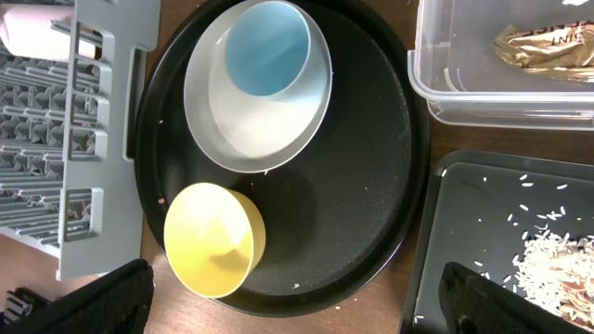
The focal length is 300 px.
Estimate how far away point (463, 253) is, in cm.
26.0
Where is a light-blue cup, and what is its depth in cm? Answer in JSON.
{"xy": [269, 46], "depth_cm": 27.2}
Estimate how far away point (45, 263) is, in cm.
53.2
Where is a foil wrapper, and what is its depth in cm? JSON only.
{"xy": [544, 46], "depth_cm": 21.9}
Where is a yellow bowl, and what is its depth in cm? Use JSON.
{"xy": [213, 238], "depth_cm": 36.4}
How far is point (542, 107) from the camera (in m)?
0.182
